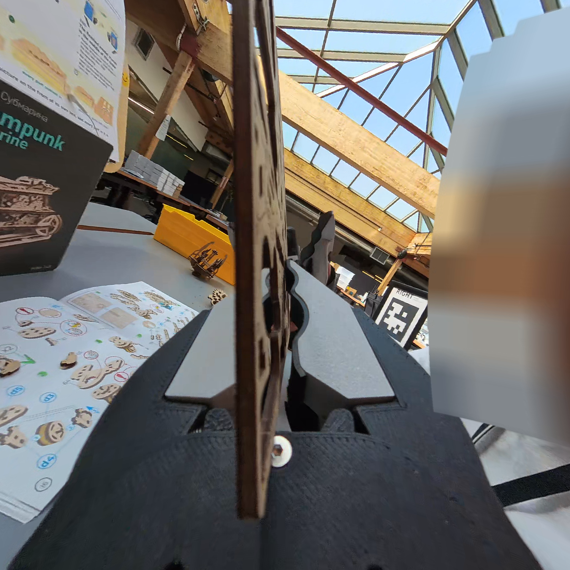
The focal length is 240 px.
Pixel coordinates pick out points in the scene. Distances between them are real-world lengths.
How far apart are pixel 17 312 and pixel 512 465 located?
480 mm

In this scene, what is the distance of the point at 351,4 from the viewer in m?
3.955

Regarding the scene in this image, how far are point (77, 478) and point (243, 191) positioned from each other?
6.8 cm

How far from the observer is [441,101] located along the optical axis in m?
4.801

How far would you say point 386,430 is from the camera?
0.057 m

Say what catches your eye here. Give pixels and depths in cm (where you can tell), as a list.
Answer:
- dark kit box [37,185]: 22.3 cm
- open instruction booklet [77,354]: 19.5 cm
- small assembled wooden model [206,262]: 58.2 cm
- small wooden gear [217,296]
- thin laser-cut wooden sheet [256,185]: 4.4 cm

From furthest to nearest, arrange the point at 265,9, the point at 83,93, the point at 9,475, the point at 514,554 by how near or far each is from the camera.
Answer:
the point at 83,93 → the point at 9,475 → the point at 265,9 → the point at 514,554

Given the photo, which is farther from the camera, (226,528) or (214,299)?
(214,299)

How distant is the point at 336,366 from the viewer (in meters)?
0.073

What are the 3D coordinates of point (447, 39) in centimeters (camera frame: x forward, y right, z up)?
(421.6, 286.6, 433.6)

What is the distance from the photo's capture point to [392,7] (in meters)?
3.935

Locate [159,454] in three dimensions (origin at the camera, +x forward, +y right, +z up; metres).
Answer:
(0.050, -0.026, -0.035)

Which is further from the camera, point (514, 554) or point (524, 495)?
point (524, 495)

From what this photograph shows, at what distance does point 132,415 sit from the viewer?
0.061 m

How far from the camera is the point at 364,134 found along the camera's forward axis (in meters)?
4.120

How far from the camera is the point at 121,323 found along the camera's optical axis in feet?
0.889

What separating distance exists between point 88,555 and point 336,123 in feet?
16.443

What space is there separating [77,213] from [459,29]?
646.8cm
